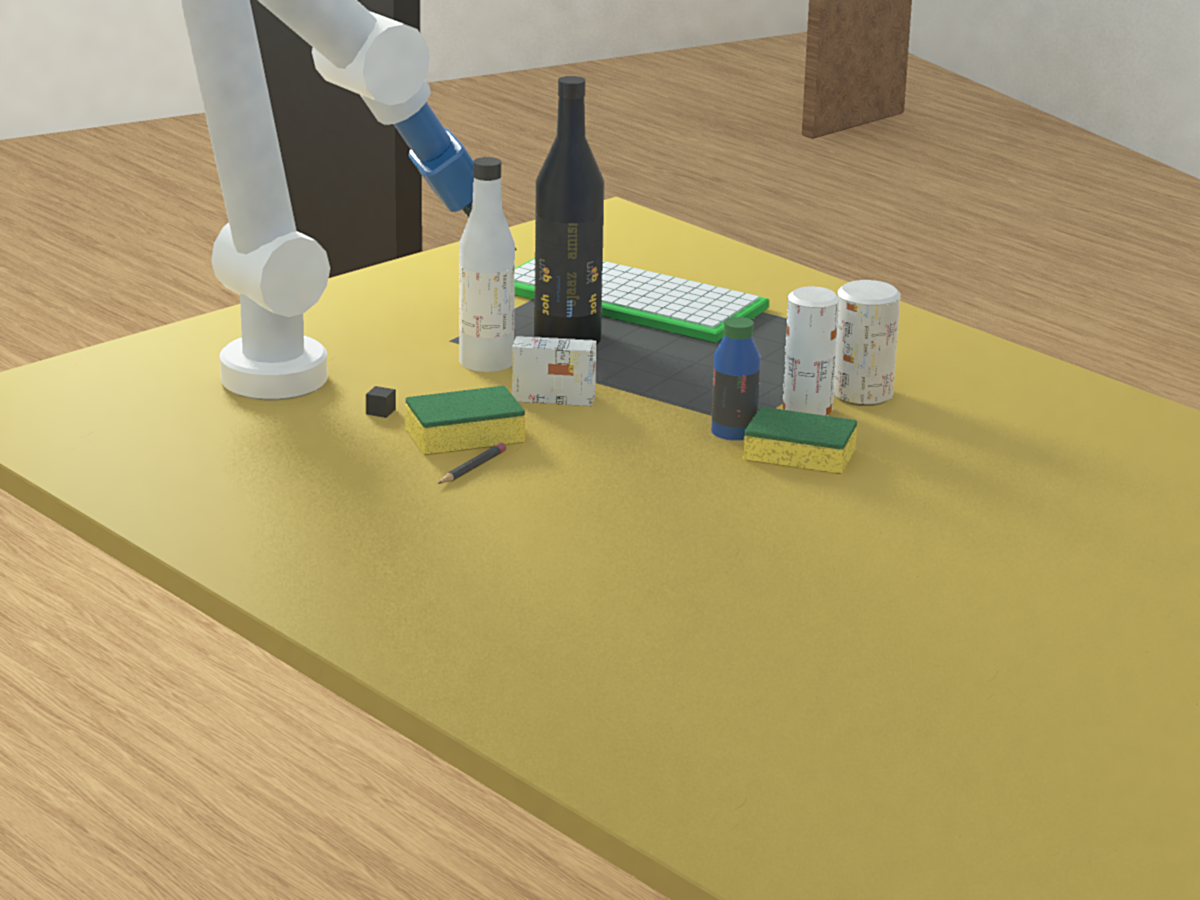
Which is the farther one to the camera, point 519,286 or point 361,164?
point 361,164

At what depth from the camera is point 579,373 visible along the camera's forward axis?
2.776 meters

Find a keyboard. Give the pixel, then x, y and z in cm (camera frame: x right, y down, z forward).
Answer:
(661, 301), at (7.1, -17.1, 302.8)

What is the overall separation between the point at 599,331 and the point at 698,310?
0.130 meters

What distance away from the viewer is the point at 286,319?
2777 mm

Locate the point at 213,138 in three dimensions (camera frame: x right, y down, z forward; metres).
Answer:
(-0.395, -0.319, 2.684)

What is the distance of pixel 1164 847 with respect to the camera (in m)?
2.033

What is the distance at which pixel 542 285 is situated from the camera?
2913 millimetres

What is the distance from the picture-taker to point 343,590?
94.30 inches

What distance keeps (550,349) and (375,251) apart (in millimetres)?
1569

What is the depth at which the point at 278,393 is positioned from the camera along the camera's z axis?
278.1 cm

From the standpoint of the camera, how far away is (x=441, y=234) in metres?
5.526

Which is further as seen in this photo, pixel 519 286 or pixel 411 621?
pixel 519 286

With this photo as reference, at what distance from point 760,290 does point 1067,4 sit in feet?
11.149

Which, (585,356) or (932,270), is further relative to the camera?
(932,270)

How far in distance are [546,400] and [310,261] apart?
0.948 ft

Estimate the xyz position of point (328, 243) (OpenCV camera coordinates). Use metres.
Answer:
(-0.453, -0.345, 4.382)

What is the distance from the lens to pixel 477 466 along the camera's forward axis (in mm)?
2643

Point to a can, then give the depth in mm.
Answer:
(866, 342), 2772 mm
